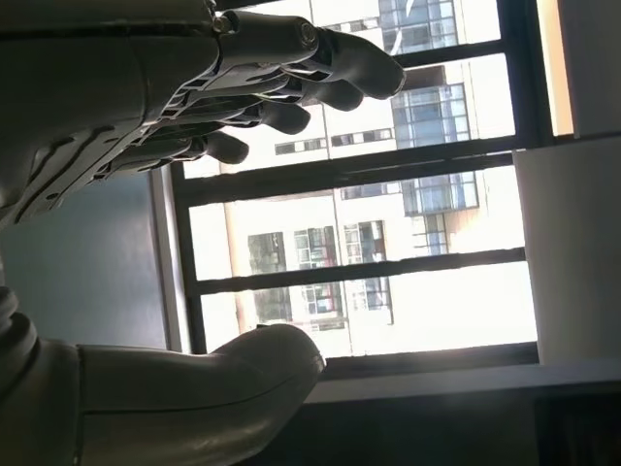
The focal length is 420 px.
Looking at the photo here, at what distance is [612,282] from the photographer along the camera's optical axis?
1733 mm

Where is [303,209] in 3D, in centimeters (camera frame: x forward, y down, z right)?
(217.4, -12.3, -4.3)

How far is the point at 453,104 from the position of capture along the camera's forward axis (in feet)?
6.672

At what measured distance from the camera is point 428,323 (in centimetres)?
206.3

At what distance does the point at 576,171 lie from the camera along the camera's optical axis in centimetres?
178.9

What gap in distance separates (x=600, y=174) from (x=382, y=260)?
0.960m

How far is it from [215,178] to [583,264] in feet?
5.572

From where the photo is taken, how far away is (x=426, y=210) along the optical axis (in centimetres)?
206.7

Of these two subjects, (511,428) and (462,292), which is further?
(462,292)

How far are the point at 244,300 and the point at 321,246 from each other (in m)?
0.514

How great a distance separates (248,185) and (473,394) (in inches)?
76.83

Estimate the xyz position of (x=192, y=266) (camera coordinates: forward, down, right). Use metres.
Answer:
(2.121, 0.173, -0.612)

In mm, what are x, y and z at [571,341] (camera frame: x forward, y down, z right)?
(1742, 436, 1049)

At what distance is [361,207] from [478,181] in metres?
0.557

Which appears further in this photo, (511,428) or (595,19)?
(595,19)

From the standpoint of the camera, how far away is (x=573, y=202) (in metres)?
1.783

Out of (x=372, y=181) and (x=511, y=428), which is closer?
(x=511, y=428)

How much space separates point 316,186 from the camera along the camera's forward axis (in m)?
2.115

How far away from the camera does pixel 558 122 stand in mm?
1862

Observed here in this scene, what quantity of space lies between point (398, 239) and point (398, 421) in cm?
185.4

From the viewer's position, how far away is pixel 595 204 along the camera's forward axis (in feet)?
5.799
